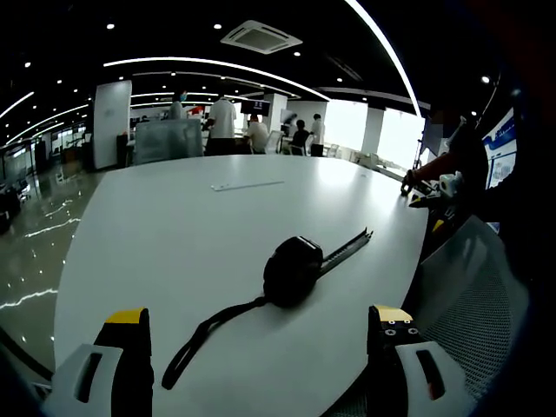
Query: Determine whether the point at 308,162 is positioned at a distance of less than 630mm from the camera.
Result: nope
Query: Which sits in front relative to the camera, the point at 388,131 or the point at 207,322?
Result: the point at 207,322
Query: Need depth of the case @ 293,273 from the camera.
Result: 214mm
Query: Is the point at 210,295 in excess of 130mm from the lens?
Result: yep
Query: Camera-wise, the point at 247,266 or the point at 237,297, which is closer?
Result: the point at 237,297
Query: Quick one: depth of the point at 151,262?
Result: 242mm
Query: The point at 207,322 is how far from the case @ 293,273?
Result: 120mm
